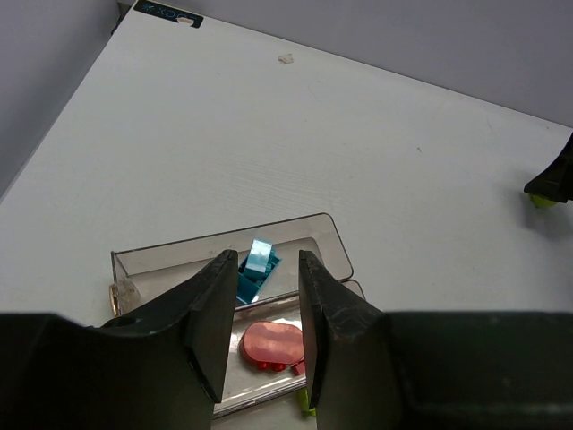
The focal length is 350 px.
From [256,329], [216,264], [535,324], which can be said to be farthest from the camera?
[256,329]

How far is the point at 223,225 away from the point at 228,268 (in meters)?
0.310

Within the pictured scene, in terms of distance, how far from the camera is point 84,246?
14.97 inches

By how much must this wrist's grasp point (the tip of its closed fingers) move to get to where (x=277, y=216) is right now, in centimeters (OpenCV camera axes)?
(0.3, -1.9, 29.8)

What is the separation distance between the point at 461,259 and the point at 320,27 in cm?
43.1

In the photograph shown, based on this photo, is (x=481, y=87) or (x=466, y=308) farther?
(x=481, y=87)

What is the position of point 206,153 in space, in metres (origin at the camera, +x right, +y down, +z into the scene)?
(-0.098, -0.086, 0.469)

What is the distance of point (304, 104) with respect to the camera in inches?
21.60

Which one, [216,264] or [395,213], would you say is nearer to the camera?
[216,264]

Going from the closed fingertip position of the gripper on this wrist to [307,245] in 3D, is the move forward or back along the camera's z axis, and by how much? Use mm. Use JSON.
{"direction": "forward", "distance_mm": 287}

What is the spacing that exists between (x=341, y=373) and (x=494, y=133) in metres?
0.695

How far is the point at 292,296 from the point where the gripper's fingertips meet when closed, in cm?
25.8

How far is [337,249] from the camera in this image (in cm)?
44.2

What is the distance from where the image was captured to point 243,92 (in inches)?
21.01

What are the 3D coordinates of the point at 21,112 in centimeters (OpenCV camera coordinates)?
(-32.6, -13.3, 43.8)

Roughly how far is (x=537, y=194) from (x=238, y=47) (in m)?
0.520

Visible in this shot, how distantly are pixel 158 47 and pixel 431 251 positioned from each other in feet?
1.659

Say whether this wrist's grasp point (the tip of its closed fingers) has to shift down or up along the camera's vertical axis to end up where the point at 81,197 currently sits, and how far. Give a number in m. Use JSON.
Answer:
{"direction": "up", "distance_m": 0.041}

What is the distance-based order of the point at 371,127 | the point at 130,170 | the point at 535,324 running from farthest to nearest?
the point at 371,127 → the point at 130,170 → the point at 535,324

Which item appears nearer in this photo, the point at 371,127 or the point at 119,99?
the point at 119,99

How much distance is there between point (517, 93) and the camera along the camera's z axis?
628 mm

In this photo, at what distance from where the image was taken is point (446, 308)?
17.11 inches

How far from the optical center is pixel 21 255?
0.363 m

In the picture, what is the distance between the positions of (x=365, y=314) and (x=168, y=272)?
33.9 cm

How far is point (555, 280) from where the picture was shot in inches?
19.25

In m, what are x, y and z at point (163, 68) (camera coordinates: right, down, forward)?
(-0.175, -0.225, 0.524)

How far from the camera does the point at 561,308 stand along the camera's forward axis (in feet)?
1.538
